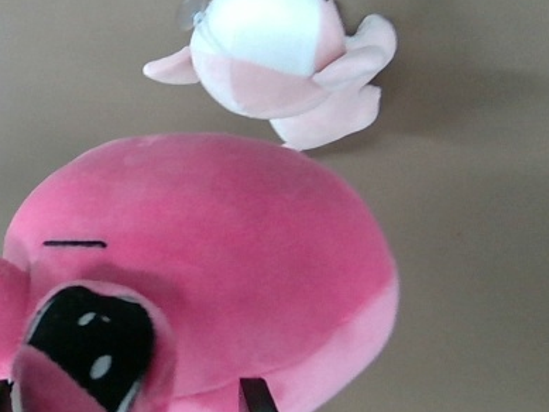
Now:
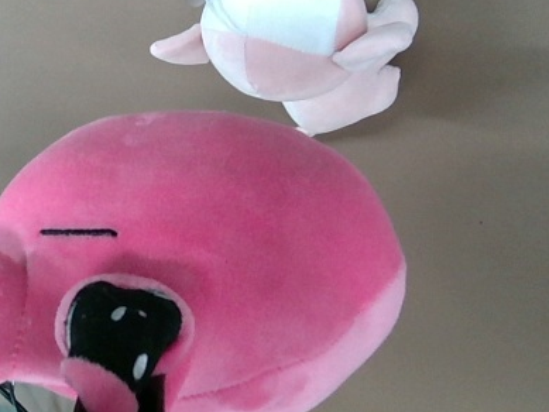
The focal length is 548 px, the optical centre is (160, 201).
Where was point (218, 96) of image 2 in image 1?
[209, 114]
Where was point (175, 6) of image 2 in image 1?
[168, 28]
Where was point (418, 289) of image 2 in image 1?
[402, 300]
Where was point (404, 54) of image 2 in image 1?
[383, 74]
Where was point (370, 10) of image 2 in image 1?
[350, 33]
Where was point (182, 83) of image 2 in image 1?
[176, 102]
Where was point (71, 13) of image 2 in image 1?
[69, 34]
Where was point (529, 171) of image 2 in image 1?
[503, 186]
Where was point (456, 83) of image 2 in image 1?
[433, 103]
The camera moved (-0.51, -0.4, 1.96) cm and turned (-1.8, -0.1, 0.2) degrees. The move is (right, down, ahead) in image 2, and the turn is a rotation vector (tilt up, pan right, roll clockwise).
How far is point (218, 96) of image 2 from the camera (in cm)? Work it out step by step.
Match in image 1: (209, 114)
Lens distortion: small
Corrected for the turn = (209, 114) rotated by (1.8, 0.1, -0.2) degrees = (210, 96)
Parallax in x = 210 - 218 = -8 px, too small to triangulate
Depth by eye ≈ 54.4 cm
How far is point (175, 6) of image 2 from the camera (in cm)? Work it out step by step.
Match in image 1: (168, 28)
Lens distortion: small
Corrected for the turn = (168, 28) rotated by (1.8, 0.1, -0.2) degrees = (168, 9)
Parallax in x = 168 - 175 = -7 px, too small to triangulate
Depth by eye ≈ 54.3 cm
